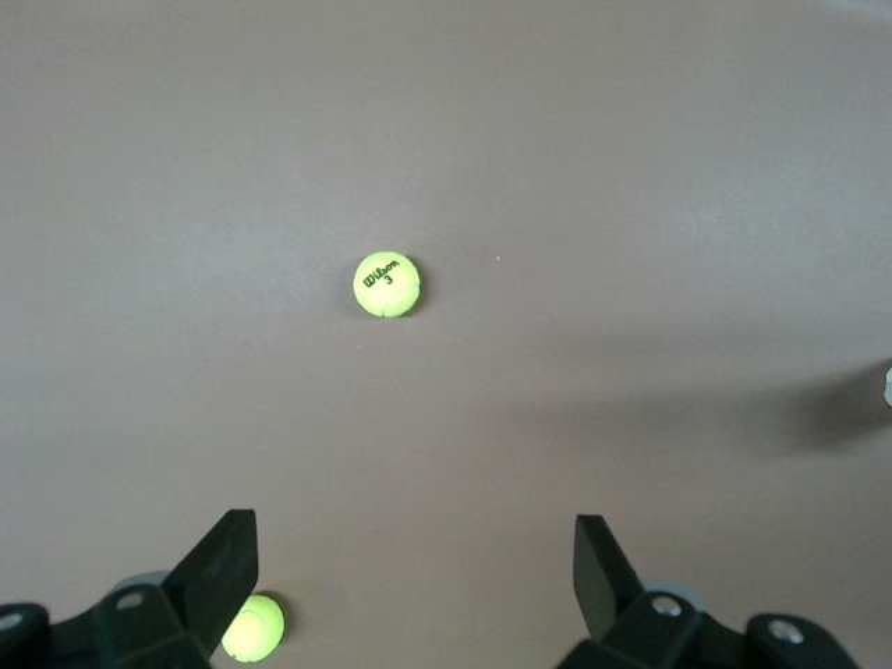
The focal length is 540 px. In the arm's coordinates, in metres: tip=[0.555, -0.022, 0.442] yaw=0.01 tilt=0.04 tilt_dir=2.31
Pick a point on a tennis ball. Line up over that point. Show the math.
Tennis ball: pixel (385, 282)
Spot straight below the gripper: (453, 373)
Error right in the image ≈ -0.065 m
Error up in the image ≈ 0.102 m
Image right, in the arm's axes = (cos(yaw), sin(yaw)) = (cos(0.01), sin(0.01)) = (1.000, 0.010)
Image up, in the arm's axes = (-sin(yaw), cos(yaw)) = (-0.010, 1.000)
Move = error right × image right + error up × image up = -0.065 × (1.000, 0.010) + 0.102 × (-0.010, 1.000) = (-0.066, 0.101) m
Target = tip + move = (0.555, -0.022) + (-0.066, 0.101) = (0.489, 0.079) m
Length of the move = √((-0.066)² + 0.101²) = 0.121 m
Lined up before the move (within 0.02 m)? 0.121 ≥ 0.02, so no
